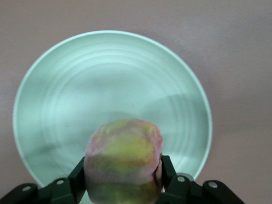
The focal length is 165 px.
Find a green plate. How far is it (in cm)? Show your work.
Position in the image: (64, 85)
Edge pixels: (13, 111), (207, 102)
Apparent size = sqrt((207 - 13)^2 + (111 - 102)^2) = 194 px
True size ≈ 21.8 cm
Distance from the camera = focal length * true size / apparent size = 165 * 21.8 / 194 = 18.5 cm
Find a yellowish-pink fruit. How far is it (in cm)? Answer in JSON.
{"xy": [123, 166], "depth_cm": 11.2}
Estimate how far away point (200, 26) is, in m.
0.18
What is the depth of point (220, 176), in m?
0.22
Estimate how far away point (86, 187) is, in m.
0.13
